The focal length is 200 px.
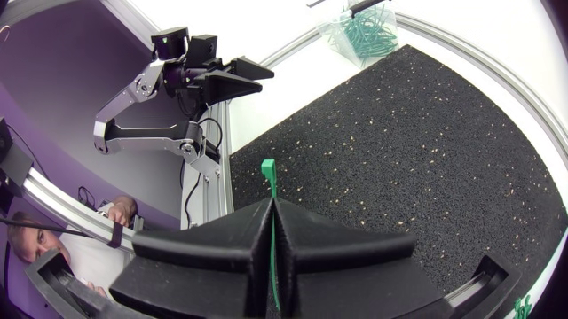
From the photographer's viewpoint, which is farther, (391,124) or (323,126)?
(323,126)

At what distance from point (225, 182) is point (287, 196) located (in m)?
0.172

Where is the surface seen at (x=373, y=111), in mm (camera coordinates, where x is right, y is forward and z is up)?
(195, 366, 77)

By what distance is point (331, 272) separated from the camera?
0.035 meters

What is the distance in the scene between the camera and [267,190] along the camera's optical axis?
0.412 meters

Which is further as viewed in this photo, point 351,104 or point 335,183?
point 351,104

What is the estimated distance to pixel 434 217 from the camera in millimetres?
206

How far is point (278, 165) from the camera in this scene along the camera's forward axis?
433 millimetres

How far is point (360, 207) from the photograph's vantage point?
28.5 cm

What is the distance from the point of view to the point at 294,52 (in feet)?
2.367

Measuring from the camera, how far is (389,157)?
29.9 cm

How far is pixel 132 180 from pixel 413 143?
1676 mm

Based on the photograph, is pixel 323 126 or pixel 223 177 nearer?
pixel 323 126

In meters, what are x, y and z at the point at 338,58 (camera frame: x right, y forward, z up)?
(0.192, 0.551, 0.280)

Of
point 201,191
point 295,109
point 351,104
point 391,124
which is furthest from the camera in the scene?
point 201,191

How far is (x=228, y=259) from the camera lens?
3.6cm

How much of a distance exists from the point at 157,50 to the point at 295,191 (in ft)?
1.216

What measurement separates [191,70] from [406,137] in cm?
39.0

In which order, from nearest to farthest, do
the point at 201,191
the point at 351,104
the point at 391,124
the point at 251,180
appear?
the point at 391,124, the point at 351,104, the point at 251,180, the point at 201,191

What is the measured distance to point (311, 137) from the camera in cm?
42.2

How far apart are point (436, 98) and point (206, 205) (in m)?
0.559

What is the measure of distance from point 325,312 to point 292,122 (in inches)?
18.41

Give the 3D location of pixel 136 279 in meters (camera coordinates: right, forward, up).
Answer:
(-0.029, 0.027, -0.027)
